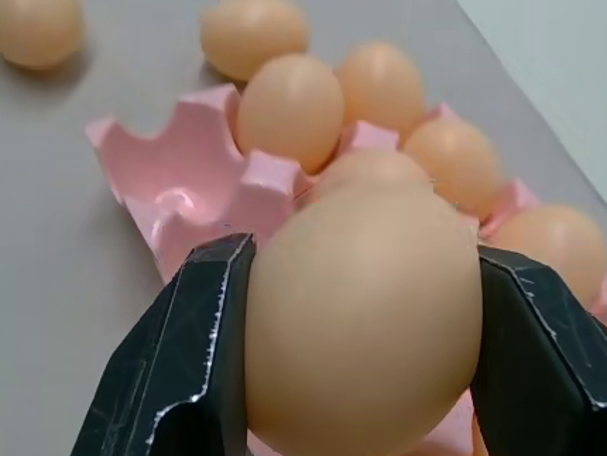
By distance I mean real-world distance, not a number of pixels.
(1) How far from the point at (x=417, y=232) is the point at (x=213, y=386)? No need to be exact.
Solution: 38 millimetres
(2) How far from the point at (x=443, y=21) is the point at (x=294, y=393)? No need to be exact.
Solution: 309 millimetres
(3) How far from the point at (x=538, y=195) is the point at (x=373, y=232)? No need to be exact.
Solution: 204 millimetres
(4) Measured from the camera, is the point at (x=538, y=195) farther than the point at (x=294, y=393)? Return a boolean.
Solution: true
